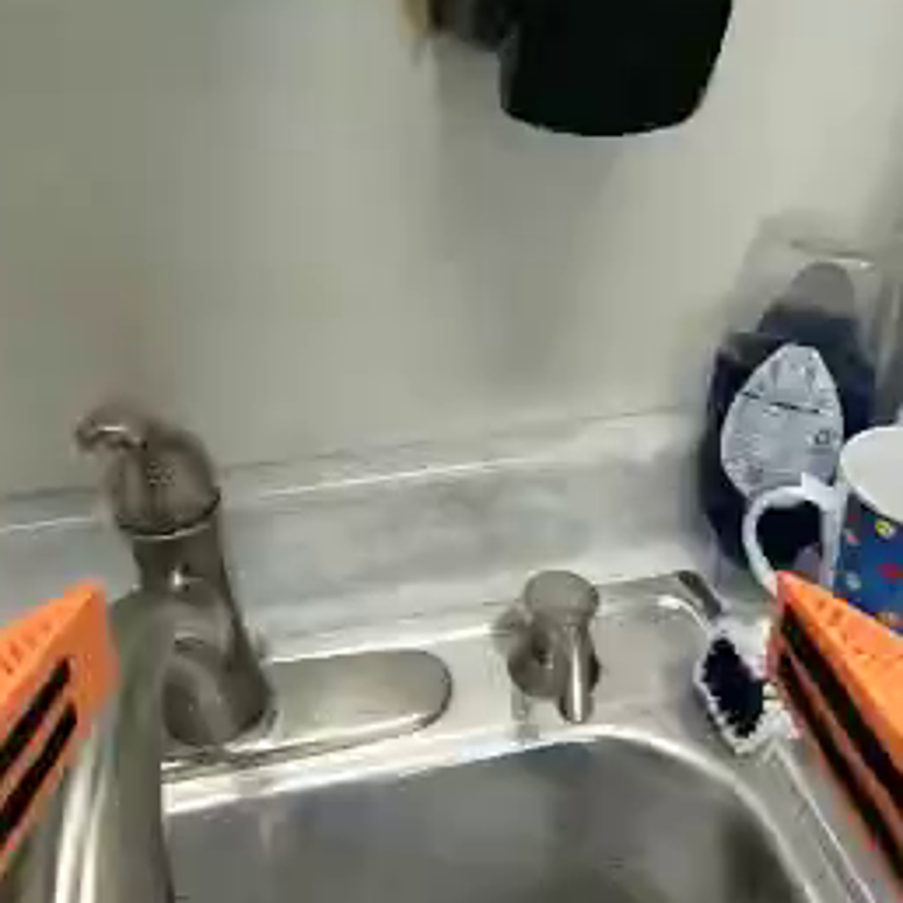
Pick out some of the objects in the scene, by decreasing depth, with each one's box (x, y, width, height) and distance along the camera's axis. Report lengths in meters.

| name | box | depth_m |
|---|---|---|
| dish soap bottle | [696, 224, 200, 343] | 0.446 |
| scrub brush | [693, 626, 98, 130] | 0.443 |

